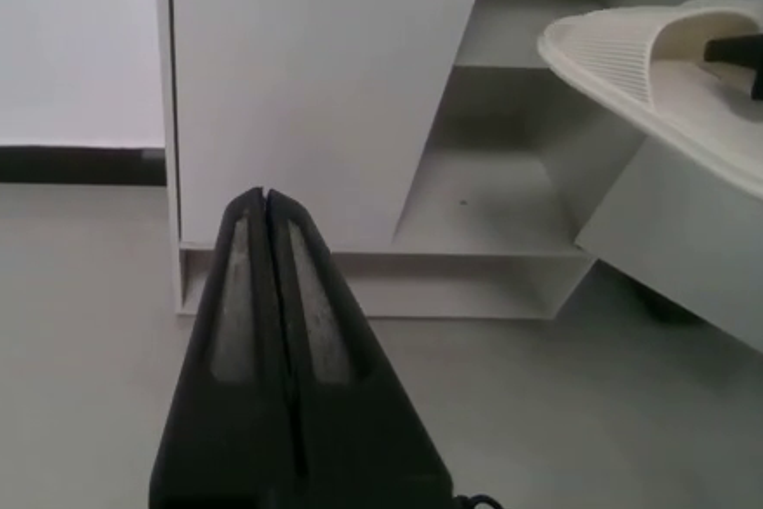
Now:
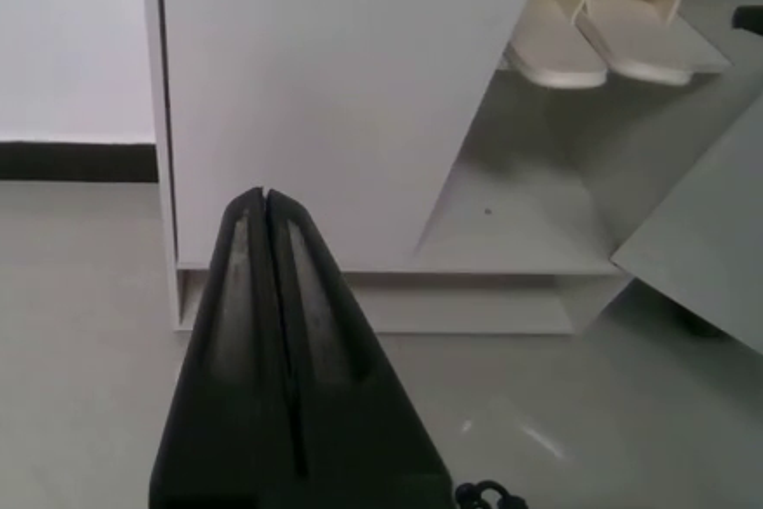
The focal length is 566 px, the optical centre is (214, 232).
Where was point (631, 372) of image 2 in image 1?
[600, 351]
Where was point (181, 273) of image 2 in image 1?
[184, 253]
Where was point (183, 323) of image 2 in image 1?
[185, 307]
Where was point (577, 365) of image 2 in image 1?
[550, 345]
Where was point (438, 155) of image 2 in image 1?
[410, 137]
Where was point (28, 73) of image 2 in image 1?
[45, 82]
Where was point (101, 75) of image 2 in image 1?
[111, 83]
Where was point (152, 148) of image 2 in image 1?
[158, 150]
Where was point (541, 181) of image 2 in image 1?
[509, 175]
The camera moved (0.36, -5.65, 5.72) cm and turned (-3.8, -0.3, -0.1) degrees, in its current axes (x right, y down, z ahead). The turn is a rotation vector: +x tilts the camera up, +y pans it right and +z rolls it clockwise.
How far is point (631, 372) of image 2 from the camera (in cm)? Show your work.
Match in image 1: (600, 351)
Lens distortion: too large to triangulate
Depth by eye: about 61.9 cm
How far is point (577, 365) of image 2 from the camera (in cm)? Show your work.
Match in image 1: (550, 345)
Lens distortion: too large to triangulate
Depth by eye: about 62.1 cm
